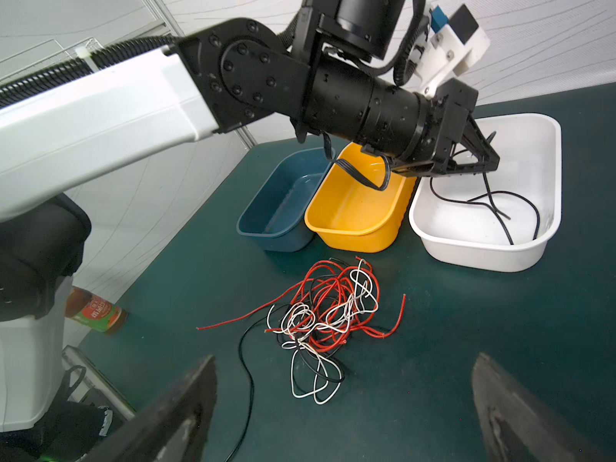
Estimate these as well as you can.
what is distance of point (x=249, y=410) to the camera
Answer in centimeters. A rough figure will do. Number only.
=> 36
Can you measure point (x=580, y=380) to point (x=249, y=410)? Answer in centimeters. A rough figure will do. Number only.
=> 36
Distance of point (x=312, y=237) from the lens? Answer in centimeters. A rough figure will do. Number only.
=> 51
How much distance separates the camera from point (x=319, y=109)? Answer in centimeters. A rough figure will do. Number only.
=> 21
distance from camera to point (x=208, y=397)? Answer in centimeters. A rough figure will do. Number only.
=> 10
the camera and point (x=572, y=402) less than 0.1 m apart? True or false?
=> False.
